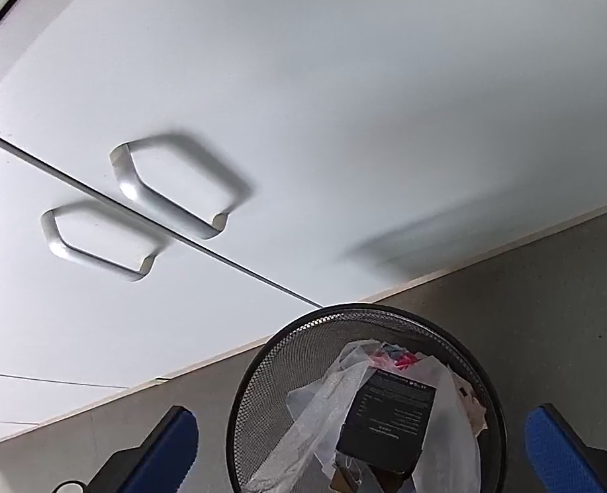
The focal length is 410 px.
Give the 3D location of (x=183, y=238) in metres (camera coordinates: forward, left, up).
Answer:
(0.274, 0.082, 0.007)

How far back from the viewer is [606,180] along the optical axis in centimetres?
37.1

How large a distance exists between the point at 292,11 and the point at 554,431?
6.49 inches

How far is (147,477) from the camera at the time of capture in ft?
0.24

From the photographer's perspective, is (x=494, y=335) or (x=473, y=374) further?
(x=494, y=335)

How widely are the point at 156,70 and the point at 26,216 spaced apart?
0.12 meters

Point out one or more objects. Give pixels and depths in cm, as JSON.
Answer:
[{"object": "plastic bag", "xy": [289, 455], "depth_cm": 30.8}]

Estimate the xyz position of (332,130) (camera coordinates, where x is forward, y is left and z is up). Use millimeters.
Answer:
(220, -15, 64)

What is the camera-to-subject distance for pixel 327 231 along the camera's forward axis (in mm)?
330

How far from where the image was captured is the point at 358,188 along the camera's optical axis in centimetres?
28.5

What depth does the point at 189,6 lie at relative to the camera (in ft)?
0.42

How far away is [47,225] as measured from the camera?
201mm

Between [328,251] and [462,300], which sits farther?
[462,300]

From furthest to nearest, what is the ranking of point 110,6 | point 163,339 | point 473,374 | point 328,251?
point 163,339 > point 328,251 > point 473,374 > point 110,6

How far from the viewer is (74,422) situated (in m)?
0.83

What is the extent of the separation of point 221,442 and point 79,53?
0.67 meters

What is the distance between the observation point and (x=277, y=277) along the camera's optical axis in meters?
0.39

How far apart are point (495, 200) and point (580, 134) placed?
10.7cm
